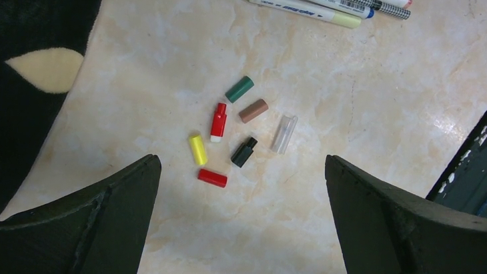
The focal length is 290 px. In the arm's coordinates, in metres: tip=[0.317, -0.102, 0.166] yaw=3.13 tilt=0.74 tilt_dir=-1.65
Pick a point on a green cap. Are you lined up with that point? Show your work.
Green cap: at (245, 83)
Going straight down, the gripper lands at: (232, 125)
Error right in the image ≈ 0.014 m
Error up in the image ≈ 0.043 m
Image right, in the arm's axes = (cos(yaw), sin(yaw)) = (cos(3.13), sin(3.13)) = (-1.000, 0.012)
Image up, in the arm's axes = (-sin(yaw), cos(yaw)) = (-0.012, -1.000)
Move = error right × image right + error up × image up = 0.014 × (-1.000, 0.012) + 0.043 × (-0.012, -1.000) = (-0.015, -0.043) m
New position = tip + move = (0.317, -0.102) + (-0.015, -0.043) = (0.302, -0.145) m
Length of the move = √((-0.015)² + (-0.043)²) = 0.046 m
Lined up (within 0.02 m)? 0.046 ≥ 0.02, so no
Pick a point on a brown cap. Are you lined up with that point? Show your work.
Brown cap: at (257, 108)
Going straight down, the gripper lands at: (232, 125)
Error right in the image ≈ 0.025 m
Error up in the image ≈ 0.018 m
Image right, in the arm's axes = (cos(yaw), sin(yaw)) = (cos(3.13), sin(3.13)) = (-1.000, 0.012)
Image up, in the arm's axes = (-sin(yaw), cos(yaw)) = (-0.012, -1.000)
Move = error right × image right + error up × image up = 0.025 × (-1.000, 0.012) + 0.018 × (-0.012, -1.000) = (-0.025, -0.018) m
New position = tip + move = (0.317, -0.102) + (-0.025, -0.018) = (0.292, -0.120) m
Length of the move = √((-0.025)² + (-0.018)²) = 0.031 m
Lined up (within 0.02 m)? 0.031 ≥ 0.02, so no
